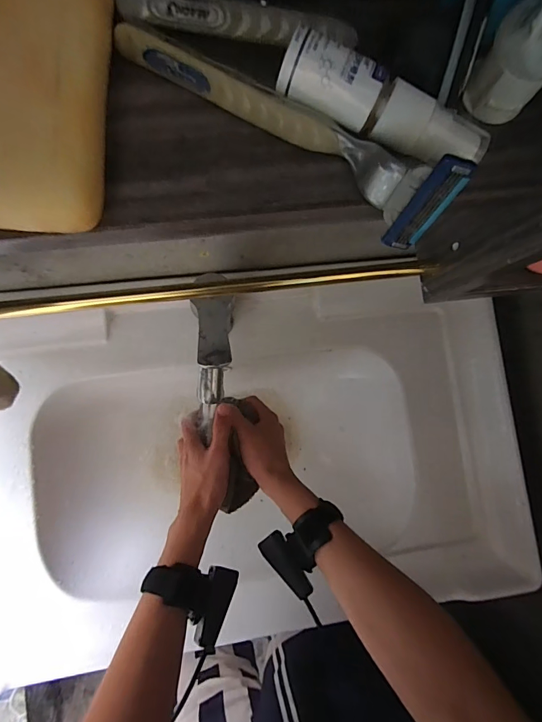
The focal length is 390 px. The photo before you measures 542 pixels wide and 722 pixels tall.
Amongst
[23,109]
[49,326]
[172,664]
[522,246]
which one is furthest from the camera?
[49,326]

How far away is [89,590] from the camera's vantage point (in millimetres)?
551

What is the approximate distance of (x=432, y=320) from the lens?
1.977 feet

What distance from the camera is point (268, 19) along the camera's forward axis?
0.14 metres

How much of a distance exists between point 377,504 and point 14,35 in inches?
24.70

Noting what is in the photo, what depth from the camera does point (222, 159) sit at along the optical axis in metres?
0.14

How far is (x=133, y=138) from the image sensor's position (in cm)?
14.2

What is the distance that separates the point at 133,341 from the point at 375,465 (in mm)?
417

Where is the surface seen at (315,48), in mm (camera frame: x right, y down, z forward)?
(15, -104, 128)

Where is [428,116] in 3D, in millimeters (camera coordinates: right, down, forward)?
(55, -86, 135)

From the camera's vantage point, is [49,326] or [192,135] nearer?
[192,135]

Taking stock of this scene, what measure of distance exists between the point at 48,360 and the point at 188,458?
0.24 metres

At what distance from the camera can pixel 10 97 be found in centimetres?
11.6

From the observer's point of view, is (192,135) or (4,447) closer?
(192,135)

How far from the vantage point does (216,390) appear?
1.464ft

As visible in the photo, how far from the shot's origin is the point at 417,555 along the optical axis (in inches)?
22.32

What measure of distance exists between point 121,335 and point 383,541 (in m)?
0.49

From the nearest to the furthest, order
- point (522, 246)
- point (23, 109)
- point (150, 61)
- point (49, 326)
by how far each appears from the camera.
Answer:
point (23, 109) < point (150, 61) < point (522, 246) < point (49, 326)

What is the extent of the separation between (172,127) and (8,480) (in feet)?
1.81

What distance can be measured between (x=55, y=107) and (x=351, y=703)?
595mm

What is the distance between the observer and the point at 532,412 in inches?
23.81

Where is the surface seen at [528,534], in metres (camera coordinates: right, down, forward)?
(0.357, 0.241, 0.553)

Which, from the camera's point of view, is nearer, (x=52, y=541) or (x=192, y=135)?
(x=192, y=135)
